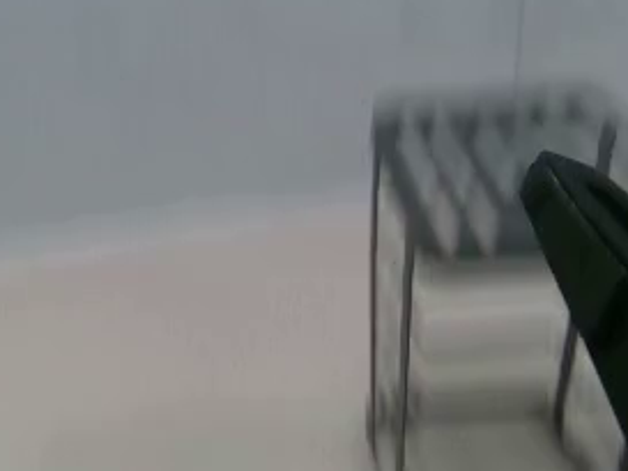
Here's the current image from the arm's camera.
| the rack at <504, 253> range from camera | 0.361m |
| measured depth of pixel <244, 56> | 0.740m |
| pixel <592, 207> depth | 0.122m |
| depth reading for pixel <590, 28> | 0.840m |
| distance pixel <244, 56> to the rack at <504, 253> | 0.450m |
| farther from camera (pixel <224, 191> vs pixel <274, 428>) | pixel <224, 191> |
